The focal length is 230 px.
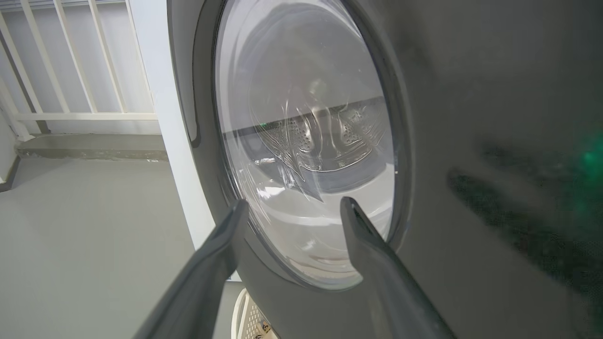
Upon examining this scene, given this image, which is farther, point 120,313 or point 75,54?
point 75,54

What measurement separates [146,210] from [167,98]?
26.07 inches

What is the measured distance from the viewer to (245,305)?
42.7 cm

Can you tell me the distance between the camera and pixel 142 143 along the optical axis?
1.206 metres

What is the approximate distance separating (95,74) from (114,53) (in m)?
0.154

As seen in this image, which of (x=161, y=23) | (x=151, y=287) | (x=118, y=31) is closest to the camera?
(x=161, y=23)

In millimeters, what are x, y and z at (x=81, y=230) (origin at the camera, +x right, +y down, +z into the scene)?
(-749, 225, 754)

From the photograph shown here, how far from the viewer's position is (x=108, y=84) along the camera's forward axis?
1061 mm

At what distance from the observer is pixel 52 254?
66.0 cm

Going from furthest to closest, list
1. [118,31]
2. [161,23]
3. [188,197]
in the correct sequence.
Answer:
1. [118,31]
2. [188,197]
3. [161,23]

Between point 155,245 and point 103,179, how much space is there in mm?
594

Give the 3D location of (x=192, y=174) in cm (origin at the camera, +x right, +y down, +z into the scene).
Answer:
(-20.7, 2.0, 44.2)

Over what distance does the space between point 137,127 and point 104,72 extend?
0.302 metres

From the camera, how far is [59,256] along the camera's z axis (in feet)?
2.148

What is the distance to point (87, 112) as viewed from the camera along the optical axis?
1.128m

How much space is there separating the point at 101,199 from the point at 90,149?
458 millimetres

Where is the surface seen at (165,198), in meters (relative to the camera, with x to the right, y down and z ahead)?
(-0.547, 0.139, 0.922)

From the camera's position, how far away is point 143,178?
1062 mm

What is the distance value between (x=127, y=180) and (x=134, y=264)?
545 millimetres

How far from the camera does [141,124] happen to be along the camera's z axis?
121.5cm

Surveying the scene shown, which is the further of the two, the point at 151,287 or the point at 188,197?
the point at 151,287

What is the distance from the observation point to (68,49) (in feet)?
3.169
